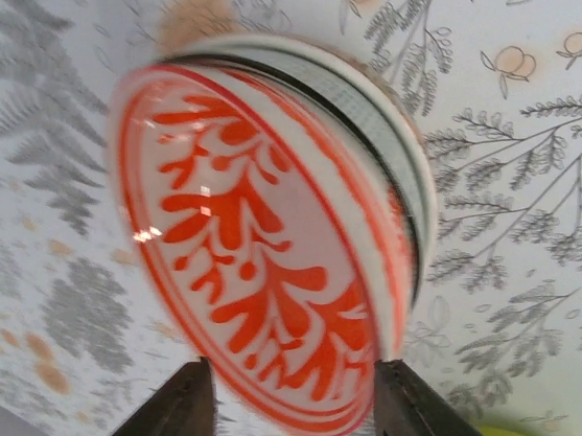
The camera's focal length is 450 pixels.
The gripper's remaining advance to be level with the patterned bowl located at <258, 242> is 3.5 in.
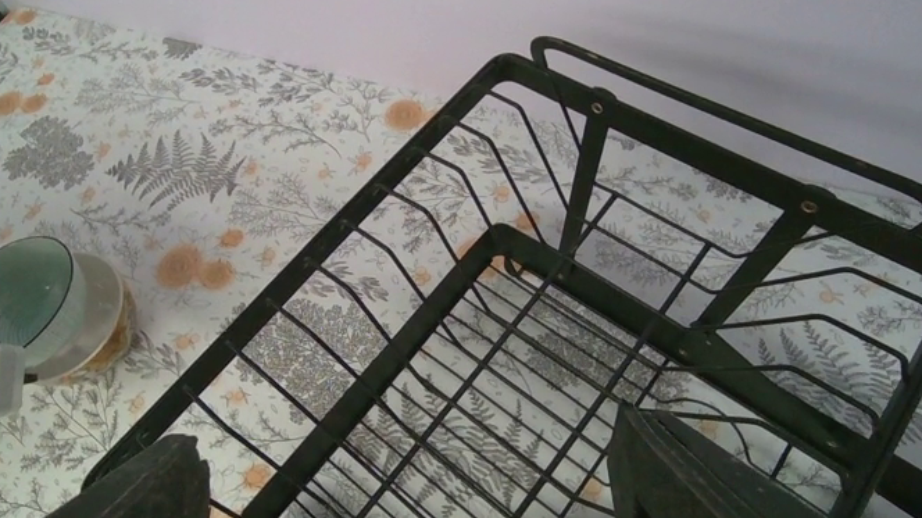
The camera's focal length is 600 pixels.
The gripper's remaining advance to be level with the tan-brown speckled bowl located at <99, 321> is 12.2 in.
